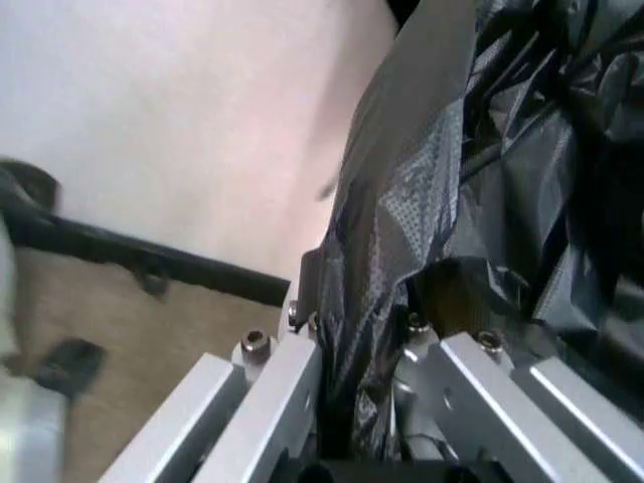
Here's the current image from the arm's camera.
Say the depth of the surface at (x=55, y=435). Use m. 0.325 meters
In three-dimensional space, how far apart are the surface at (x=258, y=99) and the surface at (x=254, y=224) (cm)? 14.9 centimeters
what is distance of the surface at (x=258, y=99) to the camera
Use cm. 35.2 centimeters
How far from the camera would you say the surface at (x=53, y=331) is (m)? 0.395 meters
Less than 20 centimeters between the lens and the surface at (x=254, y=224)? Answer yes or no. no
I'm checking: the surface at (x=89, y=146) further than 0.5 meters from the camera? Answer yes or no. no
